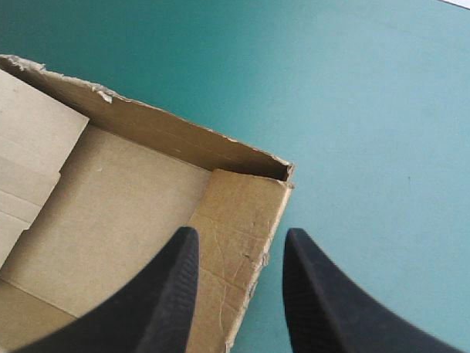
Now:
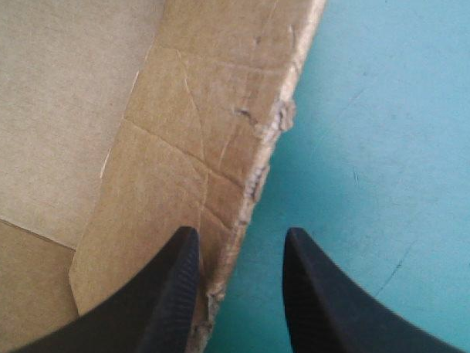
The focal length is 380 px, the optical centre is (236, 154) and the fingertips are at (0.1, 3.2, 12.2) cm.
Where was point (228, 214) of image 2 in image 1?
[237, 304]
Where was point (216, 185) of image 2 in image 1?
[231, 290]
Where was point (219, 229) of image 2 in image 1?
[232, 311]
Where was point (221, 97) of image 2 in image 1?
[235, 247]
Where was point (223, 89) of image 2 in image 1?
[236, 243]
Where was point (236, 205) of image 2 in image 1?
[241, 300]
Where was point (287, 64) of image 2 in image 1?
[266, 237]
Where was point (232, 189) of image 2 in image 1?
[239, 292]
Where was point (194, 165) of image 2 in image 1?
[219, 280]
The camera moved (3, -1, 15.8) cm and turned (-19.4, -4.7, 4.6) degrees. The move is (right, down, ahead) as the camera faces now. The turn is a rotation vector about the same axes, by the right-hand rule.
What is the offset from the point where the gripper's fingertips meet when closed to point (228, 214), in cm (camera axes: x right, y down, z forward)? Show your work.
Match in image 1: (237, 304)
Lens distortion: small
Without the rotation = (237, 304) rotated by (19.4, 4.7, -4.6) degrees = (274, 167)
Shift in y = 167 − 214 = -47 px
Pixels from centre = 167 − 154 = 13 px
Depth = (focal length × move down − pixels from centre × move ahead) ÷ shift = (380 × (-1) − 13 × 15.8) ÷ (-47) = (-380 − 205.4) ÷ (-47) = -585.4 ÷ (-47) = 12.5 cm
Right of the camera = (x − centre x) × depth ÷ focal length = (228 − 236) × 12.5 ÷ 380 = -0.3 cm
Down from the camera = (y − centre y) × depth ÷ focal length = (214 − 154) × 12.5 ÷ 380 = 2.0 cm
Offset = (right, down, depth) − fingertips = (-0.3, 2.0, 12.5) − (0.1, 3.2, 12.2) = (-0.4, -1.2, 0.3) cm
Between the fingers? maybe
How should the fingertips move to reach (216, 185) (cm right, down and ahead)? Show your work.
Match in image 1: (231, 290)
Lens distortion: small
Without the rotation = (231, 290) rotated by (19.4, 4.7, -4.6) degrees = (267, 155)
Shift in x = 267 − 216 = 51 px
Pixels from centre = 267 − 236 = 31 px
Depth = (focal length × move right − pixels from centre × move ahead) ÷ shift = (380 × 3 − 31 × 15.8) ÷ 51 = (1140 − 489.8) ÷ 51 = 650.2 ÷ 51 = 12.7 cm
Right of the camera = (x − centre x) × depth ÷ focal length = (216 − 236) × 12.7 ÷ 380 = -0.7 cm
Down from the camera = (y − centre y) × depth ÷ focal length = (185 − 154) × 12.7 ÷ 380 = 1.0 cm
Offset = (right, down, depth) − fingertips = (-0.7, 1.0, 12.7) − (0.1, 3.2, 12.2) = (-0.8, -2.2, 0.5) cm
Between the fingers? no
